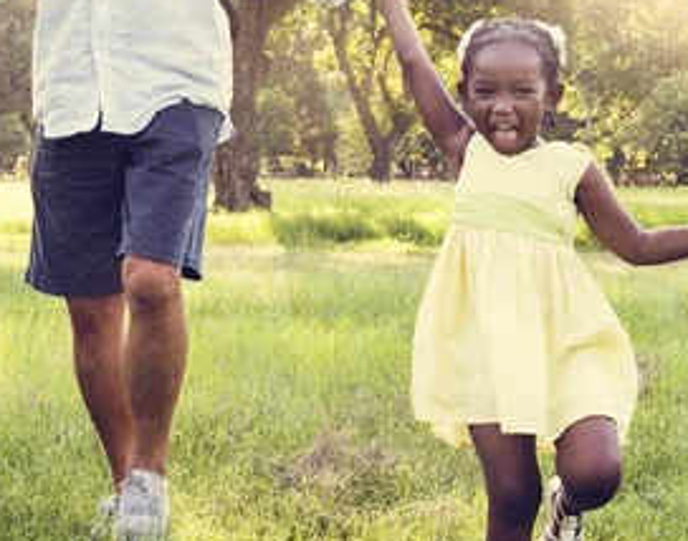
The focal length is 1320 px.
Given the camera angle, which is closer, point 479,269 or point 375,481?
point 479,269

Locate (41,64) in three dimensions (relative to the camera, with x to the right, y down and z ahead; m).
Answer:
(-0.98, -0.67, 4.25)

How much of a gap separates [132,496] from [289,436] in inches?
54.6

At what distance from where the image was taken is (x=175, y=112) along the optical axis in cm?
411

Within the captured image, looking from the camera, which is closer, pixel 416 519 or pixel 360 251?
pixel 416 519

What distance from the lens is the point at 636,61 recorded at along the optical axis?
5471 centimetres

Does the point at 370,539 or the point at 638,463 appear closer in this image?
the point at 370,539

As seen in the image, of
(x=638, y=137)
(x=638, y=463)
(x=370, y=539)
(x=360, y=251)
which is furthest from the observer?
(x=638, y=137)

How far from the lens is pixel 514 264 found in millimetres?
3405

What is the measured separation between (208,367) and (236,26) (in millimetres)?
15232

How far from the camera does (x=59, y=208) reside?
4.29m

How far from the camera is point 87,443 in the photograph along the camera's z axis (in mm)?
5163

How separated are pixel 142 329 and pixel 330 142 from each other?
243ft

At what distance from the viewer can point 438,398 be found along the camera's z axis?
3.40m

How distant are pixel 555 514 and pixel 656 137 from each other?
64.6 metres

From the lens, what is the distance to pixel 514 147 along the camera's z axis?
3.43 m

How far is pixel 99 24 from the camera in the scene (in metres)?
4.06

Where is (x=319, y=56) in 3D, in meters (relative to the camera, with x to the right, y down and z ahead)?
(-0.76, -6.80, 41.62)

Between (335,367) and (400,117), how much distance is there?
1531 inches

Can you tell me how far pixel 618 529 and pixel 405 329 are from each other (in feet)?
12.8

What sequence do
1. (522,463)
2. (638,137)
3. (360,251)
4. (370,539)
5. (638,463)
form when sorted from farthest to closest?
(638,137) → (360,251) → (638,463) → (370,539) → (522,463)

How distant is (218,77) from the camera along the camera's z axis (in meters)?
4.19

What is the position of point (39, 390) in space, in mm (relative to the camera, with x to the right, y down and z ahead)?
(-1354, 530, 5957)
